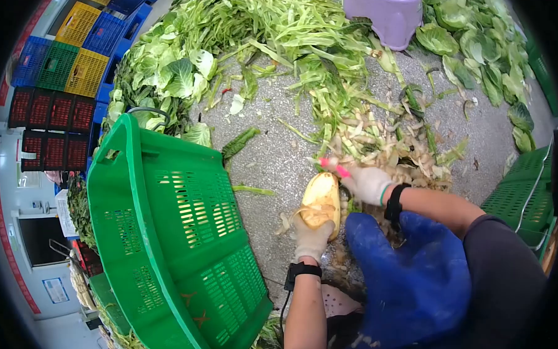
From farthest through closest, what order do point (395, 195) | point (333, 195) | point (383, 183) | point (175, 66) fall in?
point (175, 66), point (333, 195), point (383, 183), point (395, 195)

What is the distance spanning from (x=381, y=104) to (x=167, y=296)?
66.4cm

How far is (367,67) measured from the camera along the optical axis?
0.463 metres

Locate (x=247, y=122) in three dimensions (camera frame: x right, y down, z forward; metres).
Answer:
(-0.103, -0.170, 0.599)

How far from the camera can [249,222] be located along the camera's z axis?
23.44 inches

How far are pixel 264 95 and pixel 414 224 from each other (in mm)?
544

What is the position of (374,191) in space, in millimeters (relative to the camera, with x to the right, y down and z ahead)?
(203, 37, 372)

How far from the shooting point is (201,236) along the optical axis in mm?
388

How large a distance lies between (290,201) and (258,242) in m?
0.171

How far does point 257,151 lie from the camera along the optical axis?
586 mm

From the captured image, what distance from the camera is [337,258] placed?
1.612 feet

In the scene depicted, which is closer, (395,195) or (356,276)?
(395,195)

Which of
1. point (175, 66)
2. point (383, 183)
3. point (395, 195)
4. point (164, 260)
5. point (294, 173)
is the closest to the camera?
point (164, 260)

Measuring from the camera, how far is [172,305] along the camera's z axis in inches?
9.06

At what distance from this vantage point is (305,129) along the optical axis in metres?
0.535

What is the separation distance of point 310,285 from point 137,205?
0.354 m

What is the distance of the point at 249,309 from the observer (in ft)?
1.362

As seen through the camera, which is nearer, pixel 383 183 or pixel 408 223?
pixel 408 223

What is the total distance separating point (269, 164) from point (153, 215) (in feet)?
1.198

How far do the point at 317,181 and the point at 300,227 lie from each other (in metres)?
0.119

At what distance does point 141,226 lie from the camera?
24.9 centimetres

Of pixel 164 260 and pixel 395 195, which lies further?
pixel 395 195

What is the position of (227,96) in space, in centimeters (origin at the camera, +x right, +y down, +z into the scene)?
(-18.3, -28.1, 62.9)
